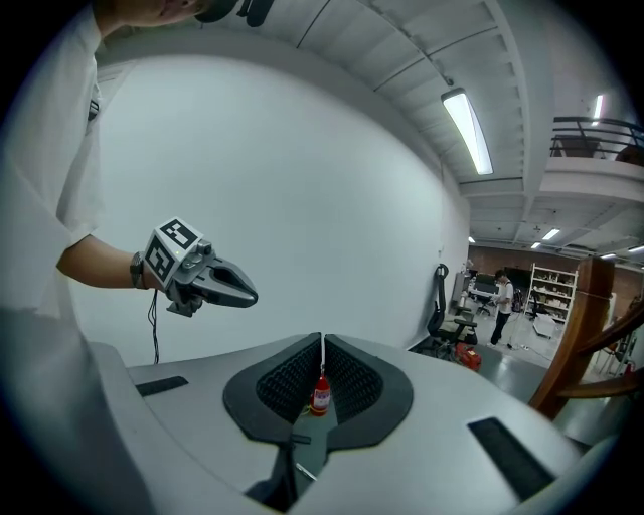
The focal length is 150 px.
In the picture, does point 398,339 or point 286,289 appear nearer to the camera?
point 286,289

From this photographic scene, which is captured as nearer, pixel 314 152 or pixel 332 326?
pixel 314 152

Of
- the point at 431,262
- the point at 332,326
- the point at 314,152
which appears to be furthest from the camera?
the point at 431,262

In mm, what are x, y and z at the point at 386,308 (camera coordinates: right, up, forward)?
(509, -409, 1152)

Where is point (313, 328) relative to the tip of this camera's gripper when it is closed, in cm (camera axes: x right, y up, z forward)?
(-5.6, -35.1, 71.6)

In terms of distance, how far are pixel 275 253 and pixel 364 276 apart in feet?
1.933

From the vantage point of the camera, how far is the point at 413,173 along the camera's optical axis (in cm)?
116.2

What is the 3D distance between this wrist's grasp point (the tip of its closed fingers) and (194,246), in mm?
238

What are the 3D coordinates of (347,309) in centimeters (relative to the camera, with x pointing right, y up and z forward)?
(14.8, -32.8, 93.6)

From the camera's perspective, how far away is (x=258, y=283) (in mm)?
651

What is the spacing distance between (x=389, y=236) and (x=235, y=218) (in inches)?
38.66

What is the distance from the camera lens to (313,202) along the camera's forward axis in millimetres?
739

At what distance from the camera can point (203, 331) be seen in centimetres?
53.9

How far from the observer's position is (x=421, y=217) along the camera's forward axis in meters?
1.279

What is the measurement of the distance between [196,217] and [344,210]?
2.383ft

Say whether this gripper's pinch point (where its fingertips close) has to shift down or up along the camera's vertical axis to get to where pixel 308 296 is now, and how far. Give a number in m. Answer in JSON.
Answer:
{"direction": "down", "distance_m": 0.149}

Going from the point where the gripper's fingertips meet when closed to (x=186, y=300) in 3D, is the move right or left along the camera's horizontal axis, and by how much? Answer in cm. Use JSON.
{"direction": "left", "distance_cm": 23.3}

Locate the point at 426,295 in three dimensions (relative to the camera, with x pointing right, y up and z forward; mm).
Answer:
(1172, -428, 1533)

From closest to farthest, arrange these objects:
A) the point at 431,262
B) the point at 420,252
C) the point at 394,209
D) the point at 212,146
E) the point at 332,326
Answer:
the point at 212,146
the point at 332,326
the point at 394,209
the point at 420,252
the point at 431,262

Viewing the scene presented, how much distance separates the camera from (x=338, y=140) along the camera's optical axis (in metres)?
0.761

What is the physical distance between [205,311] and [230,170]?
2.032 feet

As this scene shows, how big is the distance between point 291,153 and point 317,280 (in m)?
0.662

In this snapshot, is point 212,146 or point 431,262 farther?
point 431,262

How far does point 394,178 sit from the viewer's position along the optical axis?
1.033 metres

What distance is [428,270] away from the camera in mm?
1471

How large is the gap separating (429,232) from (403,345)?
126.0 centimetres

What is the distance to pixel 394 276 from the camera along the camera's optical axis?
1.148 metres
